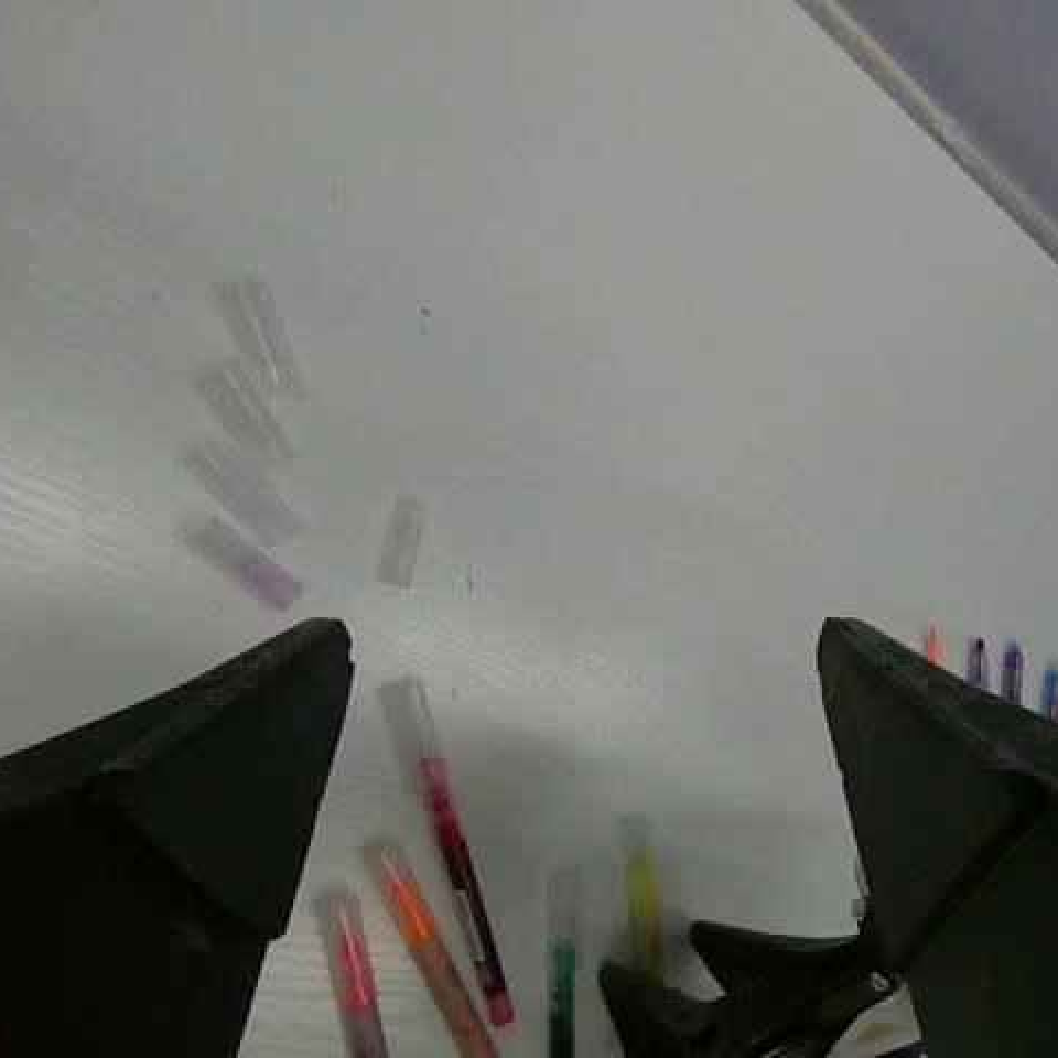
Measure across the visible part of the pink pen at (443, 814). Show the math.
Real size: about 13.9 cm
Edges: (398, 682), (513, 1015)
Size in the image = sqrt((513 - 398)^2 + (1015 - 682)^2) = 352 px
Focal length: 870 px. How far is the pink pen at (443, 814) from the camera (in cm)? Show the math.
Distance from the camera = focal length * real size / size in the image = 870 * 13.9 / 352 = 34.4 cm
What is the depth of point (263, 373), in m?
0.302
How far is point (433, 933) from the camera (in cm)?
31.8
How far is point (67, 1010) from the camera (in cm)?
7.5
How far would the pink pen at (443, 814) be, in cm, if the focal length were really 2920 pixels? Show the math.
Distance from the camera = focal length * real size / size in the image = 2920 * 13.9 / 352 = 115.3 cm
